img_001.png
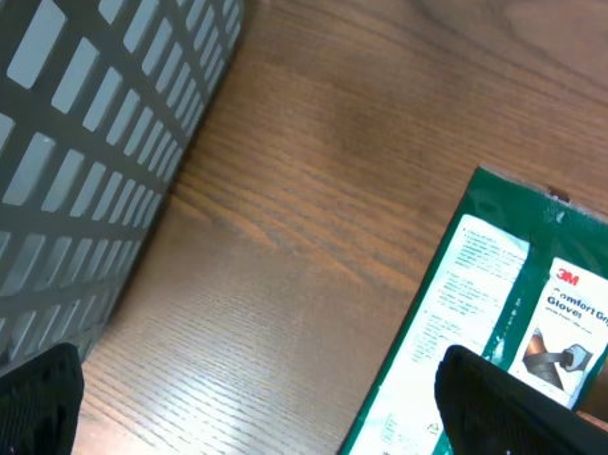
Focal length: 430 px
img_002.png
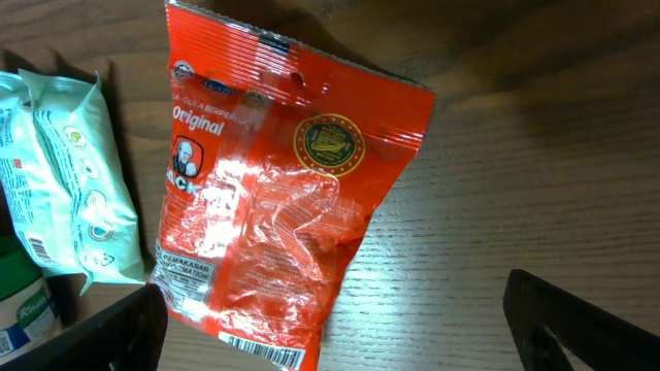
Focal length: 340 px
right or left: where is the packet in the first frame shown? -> Right
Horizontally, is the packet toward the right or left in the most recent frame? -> Left
